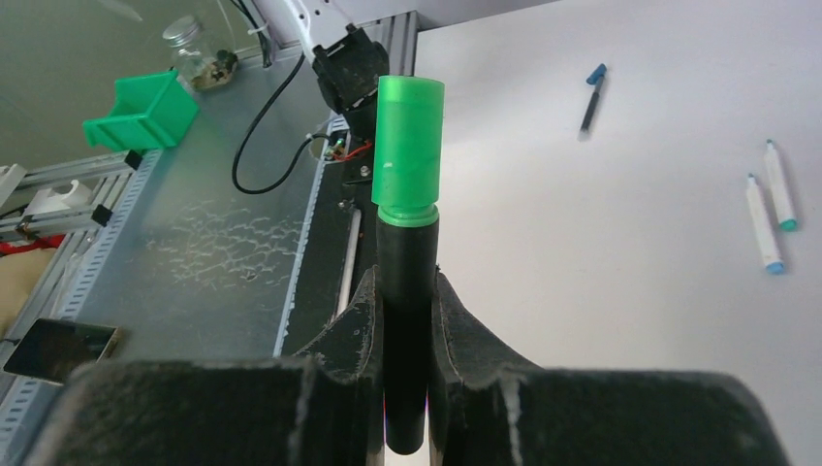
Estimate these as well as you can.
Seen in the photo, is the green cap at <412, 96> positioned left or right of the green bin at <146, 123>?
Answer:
Right
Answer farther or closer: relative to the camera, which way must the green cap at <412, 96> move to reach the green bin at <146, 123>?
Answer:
Farther
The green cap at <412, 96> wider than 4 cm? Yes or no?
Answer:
No
